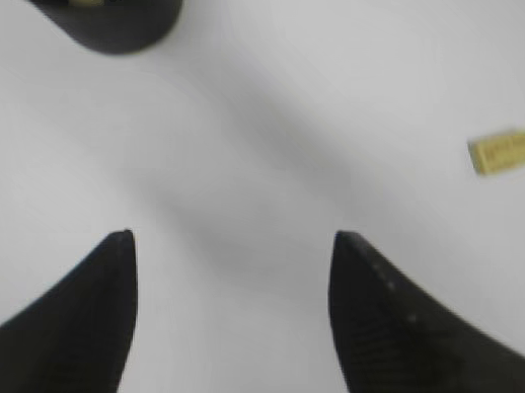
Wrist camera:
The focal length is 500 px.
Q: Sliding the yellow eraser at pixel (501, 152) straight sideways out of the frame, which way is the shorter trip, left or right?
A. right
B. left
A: A
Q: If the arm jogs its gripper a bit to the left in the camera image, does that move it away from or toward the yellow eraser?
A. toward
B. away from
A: B
